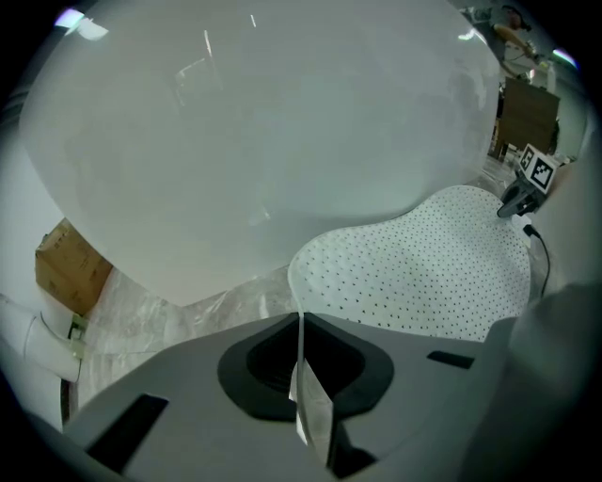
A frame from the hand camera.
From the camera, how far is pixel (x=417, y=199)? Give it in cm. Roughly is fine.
Somewhere near 31 centimetres.

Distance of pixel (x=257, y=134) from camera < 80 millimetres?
nope

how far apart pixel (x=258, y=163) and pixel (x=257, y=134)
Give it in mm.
~35 millimetres

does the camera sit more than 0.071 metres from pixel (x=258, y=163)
yep

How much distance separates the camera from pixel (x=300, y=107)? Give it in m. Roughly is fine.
Maybe 0.13 metres.

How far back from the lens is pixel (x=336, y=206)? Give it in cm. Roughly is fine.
Maybe 25 centimetres.

